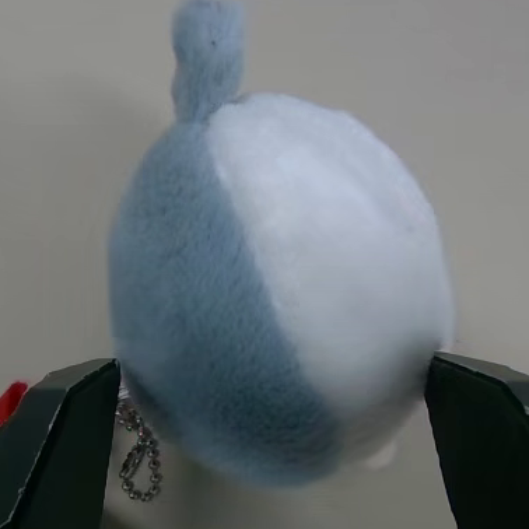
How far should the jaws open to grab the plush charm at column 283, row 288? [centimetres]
6.2 centimetres
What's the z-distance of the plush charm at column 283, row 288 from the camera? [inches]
3.2 inches
